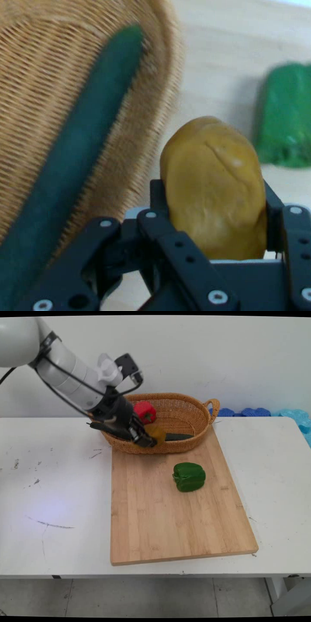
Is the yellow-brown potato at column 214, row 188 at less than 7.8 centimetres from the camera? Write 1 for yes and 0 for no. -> 0
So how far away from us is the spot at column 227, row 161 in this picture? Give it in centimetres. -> 16.2 centimetres
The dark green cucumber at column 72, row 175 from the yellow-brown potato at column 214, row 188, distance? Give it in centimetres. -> 16.7 centimetres
